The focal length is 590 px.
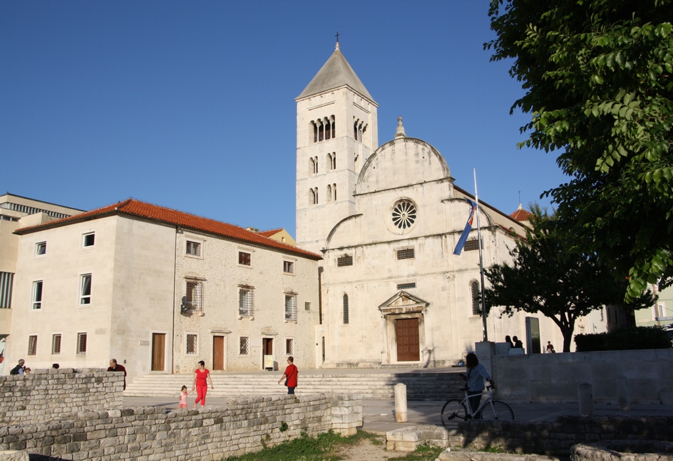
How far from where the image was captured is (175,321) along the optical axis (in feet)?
107

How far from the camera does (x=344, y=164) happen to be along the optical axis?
201 feet

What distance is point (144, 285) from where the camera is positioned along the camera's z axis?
103 feet

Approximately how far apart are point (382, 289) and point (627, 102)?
99.7 ft

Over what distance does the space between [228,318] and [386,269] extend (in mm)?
10468

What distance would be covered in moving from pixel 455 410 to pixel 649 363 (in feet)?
26.2

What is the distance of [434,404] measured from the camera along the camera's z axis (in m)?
21.7

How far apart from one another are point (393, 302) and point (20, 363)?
21.7m

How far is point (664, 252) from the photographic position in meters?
8.21

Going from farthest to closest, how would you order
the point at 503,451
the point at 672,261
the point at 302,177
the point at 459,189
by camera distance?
the point at 302,177, the point at 459,189, the point at 503,451, the point at 672,261

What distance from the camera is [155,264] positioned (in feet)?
106

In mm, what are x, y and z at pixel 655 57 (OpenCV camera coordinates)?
(4387, -2377, 8086)

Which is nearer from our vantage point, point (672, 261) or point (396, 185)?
point (672, 261)

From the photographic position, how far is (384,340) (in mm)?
37156

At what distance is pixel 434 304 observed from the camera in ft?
118

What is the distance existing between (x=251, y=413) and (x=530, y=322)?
2635cm

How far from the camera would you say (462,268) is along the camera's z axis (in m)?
35.1

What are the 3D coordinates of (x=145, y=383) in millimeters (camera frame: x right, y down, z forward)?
(-9598, 7665, 29562)

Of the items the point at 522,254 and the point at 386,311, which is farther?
the point at 386,311

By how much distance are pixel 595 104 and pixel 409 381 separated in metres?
19.0

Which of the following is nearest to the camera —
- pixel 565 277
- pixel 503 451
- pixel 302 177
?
pixel 503 451

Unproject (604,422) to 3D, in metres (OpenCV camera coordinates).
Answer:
(5.24, 3.76, 11.51)

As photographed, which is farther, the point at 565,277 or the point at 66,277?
the point at 66,277
